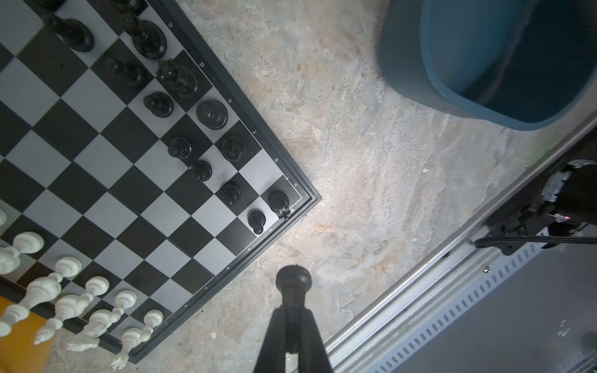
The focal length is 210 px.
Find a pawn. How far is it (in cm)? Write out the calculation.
Pixel: (77, 36)
Opposite edges: (63, 39), (80, 21)
Size in the image = √((80 - 63)² + (39 - 21)²) = 25 px
Physical size ≈ 1.5 cm
Distance = focal length · physical size / size in the image = 210 · 1.5 / 25 = 12.6 cm
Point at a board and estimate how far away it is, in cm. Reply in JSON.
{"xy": [96, 188], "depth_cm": 15.9}
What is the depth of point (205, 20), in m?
0.158
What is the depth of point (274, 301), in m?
0.253
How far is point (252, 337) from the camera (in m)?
0.264
